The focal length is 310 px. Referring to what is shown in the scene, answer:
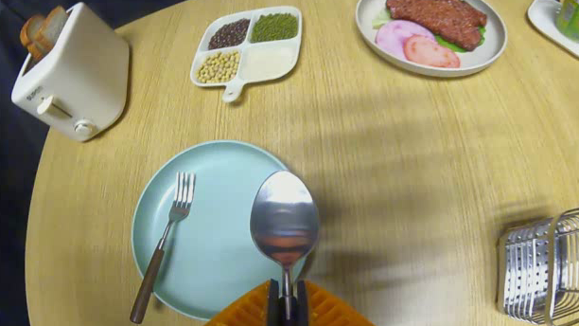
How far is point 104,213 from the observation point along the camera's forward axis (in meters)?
0.38

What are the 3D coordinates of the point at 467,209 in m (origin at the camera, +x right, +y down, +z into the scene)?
(0.175, 0.053, 0.266)

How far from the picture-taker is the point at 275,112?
373 millimetres

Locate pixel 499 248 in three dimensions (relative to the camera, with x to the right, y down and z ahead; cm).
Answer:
(20.4, 9.7, 24.2)

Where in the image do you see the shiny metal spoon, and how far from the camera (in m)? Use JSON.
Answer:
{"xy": [286, 226], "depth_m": 0.148}

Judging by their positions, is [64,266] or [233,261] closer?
[233,261]

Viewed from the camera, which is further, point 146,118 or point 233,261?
point 146,118

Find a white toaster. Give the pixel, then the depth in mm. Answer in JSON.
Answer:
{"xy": [73, 73], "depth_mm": 330}

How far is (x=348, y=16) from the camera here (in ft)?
1.35

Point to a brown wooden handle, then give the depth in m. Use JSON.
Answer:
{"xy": [163, 244], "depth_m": 0.310}

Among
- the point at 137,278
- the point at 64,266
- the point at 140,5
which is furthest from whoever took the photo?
the point at 140,5

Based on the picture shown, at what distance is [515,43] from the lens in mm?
313

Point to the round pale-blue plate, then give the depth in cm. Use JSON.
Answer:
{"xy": [215, 262], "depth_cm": 30.9}

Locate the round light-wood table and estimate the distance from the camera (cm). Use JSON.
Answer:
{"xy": [432, 147], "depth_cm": 30.0}

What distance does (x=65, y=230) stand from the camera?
0.39 m

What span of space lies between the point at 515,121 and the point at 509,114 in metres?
0.01

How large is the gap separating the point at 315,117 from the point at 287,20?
0.661ft

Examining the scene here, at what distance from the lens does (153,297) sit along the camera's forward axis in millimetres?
310

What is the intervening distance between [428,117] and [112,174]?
1.417 feet

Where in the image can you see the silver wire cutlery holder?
(560, 264)

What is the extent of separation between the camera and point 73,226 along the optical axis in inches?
15.30

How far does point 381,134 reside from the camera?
1.060ft

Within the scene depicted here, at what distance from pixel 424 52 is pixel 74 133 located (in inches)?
20.57
